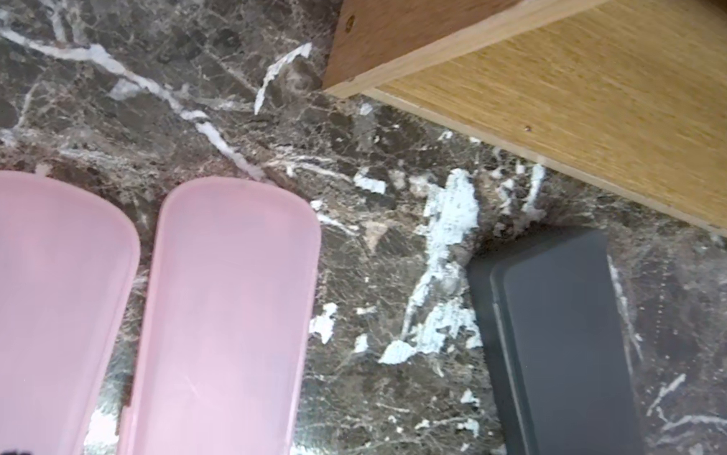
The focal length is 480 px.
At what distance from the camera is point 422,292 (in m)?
0.27

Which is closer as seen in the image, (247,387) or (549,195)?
(247,387)

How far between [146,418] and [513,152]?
217 mm

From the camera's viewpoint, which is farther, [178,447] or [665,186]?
[665,186]

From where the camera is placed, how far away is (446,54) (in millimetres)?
165

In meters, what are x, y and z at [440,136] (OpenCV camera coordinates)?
(0.037, -0.045, 0.268)

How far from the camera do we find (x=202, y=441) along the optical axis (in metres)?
0.20

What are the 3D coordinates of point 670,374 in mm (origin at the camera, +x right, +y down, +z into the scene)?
(186, 85, 364)

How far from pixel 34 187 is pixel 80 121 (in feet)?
0.11

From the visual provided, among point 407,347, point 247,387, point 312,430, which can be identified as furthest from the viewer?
point 407,347

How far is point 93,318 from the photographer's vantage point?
174mm

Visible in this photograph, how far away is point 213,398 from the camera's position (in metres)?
0.20

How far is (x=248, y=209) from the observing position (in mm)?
200

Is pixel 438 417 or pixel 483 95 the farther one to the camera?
pixel 438 417

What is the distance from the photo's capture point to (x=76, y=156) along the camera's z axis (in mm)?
183

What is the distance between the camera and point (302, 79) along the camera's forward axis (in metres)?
0.23

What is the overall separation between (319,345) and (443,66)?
13.9 cm

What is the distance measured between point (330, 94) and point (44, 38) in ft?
0.43

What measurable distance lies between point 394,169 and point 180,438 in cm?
15.7

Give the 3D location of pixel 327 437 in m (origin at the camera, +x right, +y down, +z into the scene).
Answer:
(-0.021, 0.099, 0.250)

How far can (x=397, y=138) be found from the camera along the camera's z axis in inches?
10.10

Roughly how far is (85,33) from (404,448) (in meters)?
0.25

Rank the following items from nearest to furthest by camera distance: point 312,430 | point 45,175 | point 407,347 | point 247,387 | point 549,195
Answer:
point 45,175
point 247,387
point 312,430
point 407,347
point 549,195
